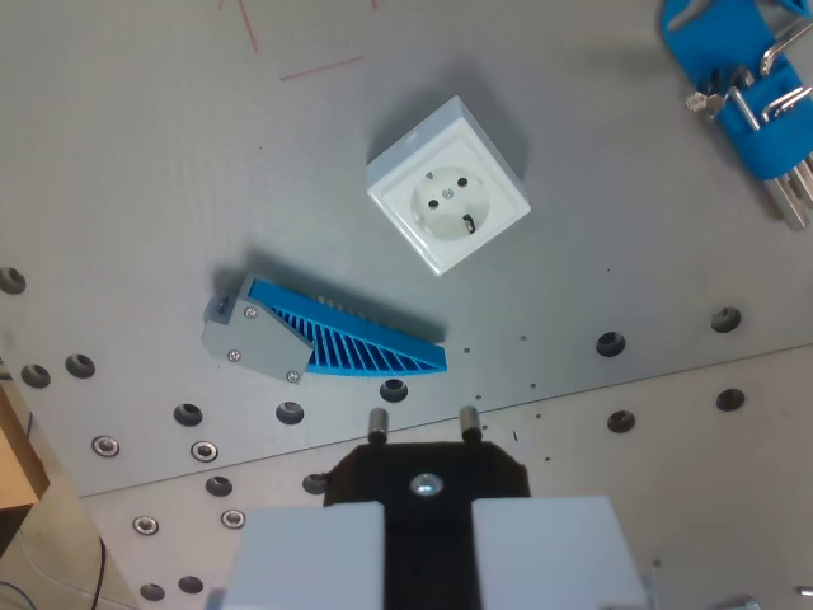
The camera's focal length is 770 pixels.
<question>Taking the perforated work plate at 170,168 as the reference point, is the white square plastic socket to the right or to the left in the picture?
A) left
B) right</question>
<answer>B</answer>
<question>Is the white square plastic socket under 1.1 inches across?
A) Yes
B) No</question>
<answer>B</answer>
